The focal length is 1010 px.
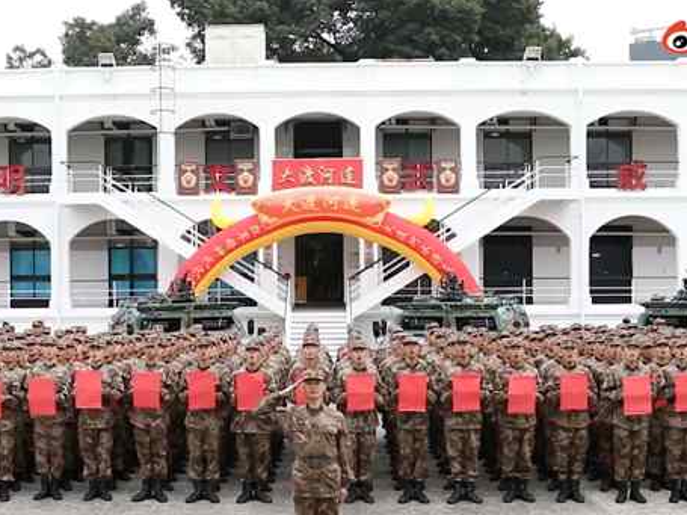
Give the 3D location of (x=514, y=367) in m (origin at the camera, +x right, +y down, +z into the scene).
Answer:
(1.79, 1.16, 10.74)

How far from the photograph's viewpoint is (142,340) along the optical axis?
13196 millimetres

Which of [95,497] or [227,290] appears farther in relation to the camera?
[227,290]

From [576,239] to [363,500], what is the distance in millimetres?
16792

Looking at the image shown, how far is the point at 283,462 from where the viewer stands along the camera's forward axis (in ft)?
41.1

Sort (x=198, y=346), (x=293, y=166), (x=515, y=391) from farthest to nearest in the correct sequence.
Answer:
(x=293, y=166)
(x=198, y=346)
(x=515, y=391)

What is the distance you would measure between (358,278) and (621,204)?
7.06 meters

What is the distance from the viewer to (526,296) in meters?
27.7

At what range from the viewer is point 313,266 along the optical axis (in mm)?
28746

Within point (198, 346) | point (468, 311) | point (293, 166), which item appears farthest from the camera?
point (293, 166)

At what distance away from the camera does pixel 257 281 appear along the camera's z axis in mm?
25233

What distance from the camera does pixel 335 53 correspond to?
1730 inches

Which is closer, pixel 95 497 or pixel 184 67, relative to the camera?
pixel 95 497

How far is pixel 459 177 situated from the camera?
25855mm

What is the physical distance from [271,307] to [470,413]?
14250mm

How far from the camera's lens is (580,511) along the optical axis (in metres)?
10.2

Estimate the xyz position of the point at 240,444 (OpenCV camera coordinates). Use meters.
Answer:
(-1.07, 1.95, 10.51)

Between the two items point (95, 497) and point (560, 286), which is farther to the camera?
point (560, 286)

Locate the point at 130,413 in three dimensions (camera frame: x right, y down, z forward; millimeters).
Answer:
(-2242, 1639, 10550)

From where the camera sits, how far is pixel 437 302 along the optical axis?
690 inches

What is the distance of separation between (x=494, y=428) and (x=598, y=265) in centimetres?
1824

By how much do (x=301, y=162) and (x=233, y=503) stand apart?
14.9 meters

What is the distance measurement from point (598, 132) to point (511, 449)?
19660mm
